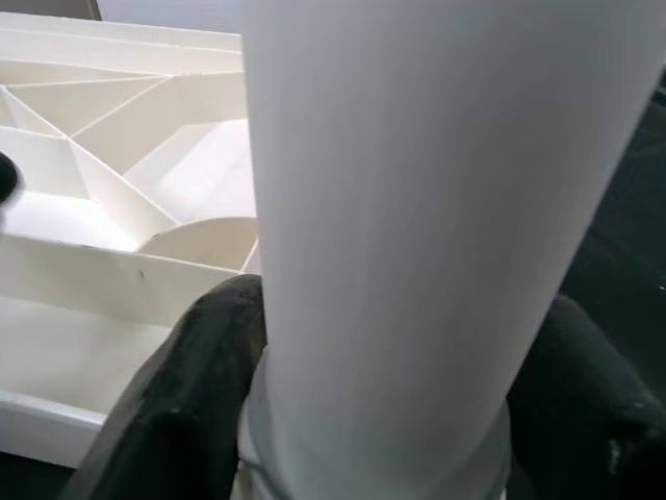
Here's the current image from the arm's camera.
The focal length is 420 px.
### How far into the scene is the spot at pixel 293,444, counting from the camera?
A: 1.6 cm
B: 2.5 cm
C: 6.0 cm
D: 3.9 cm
C

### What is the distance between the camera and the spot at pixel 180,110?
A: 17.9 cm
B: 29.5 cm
B

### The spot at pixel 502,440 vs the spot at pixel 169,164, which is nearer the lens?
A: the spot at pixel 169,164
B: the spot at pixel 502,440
B

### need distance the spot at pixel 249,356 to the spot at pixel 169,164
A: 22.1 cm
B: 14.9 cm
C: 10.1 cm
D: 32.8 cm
A

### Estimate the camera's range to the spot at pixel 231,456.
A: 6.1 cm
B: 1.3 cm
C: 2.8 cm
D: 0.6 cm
A

